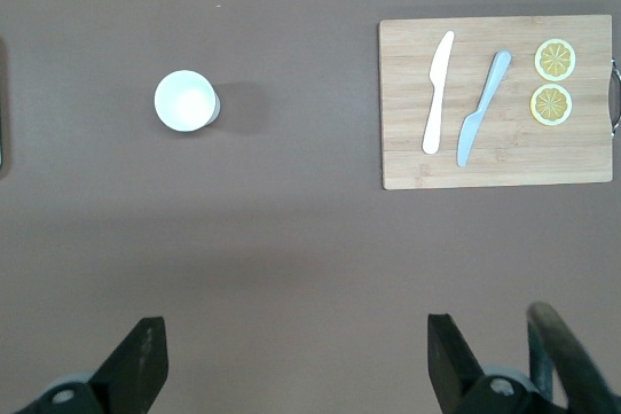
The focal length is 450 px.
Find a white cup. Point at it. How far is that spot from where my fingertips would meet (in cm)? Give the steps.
Where the fingertips would meet: pixel (296, 321), depth ~ 16.4 cm
White cup: pixel (187, 101), depth ~ 55.7 cm
Ahead = object depth - fingertip depth = 55.7 - 16.4 = 39.3 cm
Right of the fingertips ~ -16.3 cm
Down from the fingertips ~ -13.3 cm
Distance = sqrt(ahead**2 + right**2 + down**2) = sqrt(39.3**2 + (-16.3)**2 + (-13.3)**2) = 44.6 cm
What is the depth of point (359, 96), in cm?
63.4
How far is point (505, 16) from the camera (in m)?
0.630
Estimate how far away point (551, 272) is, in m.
0.646
